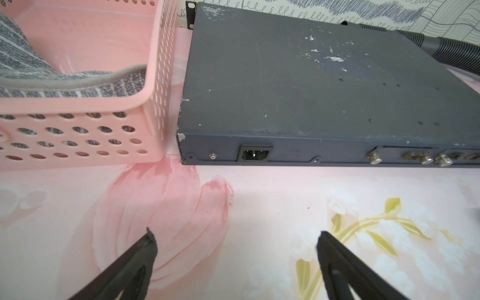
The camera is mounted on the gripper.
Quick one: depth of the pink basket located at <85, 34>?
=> 26.3 centimetres
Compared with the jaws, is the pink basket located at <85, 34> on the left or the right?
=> left
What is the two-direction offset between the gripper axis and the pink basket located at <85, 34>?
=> 23.8 centimetres to the left and 11.6 centimetres up
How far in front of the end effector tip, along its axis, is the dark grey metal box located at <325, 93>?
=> 14.4 centimetres
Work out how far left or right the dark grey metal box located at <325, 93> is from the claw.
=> 10.6 centimetres to the right
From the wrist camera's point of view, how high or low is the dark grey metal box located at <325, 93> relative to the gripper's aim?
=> 5.1 centimetres up
